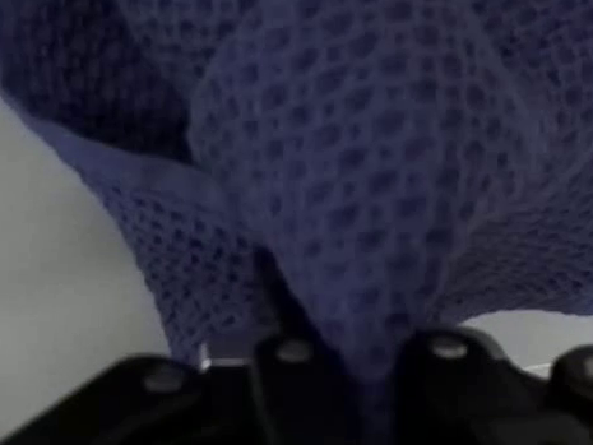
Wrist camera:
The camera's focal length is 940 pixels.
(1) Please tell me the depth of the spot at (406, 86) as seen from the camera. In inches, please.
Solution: Approx. 5 inches
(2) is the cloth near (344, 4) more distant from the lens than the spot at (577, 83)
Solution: No
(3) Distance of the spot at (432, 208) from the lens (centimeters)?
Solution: Approx. 14 centimeters
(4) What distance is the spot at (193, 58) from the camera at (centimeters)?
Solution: Approx. 15 centimeters
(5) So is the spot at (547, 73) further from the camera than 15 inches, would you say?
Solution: No
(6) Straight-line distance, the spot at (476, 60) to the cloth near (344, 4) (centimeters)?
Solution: Approx. 2 centimeters
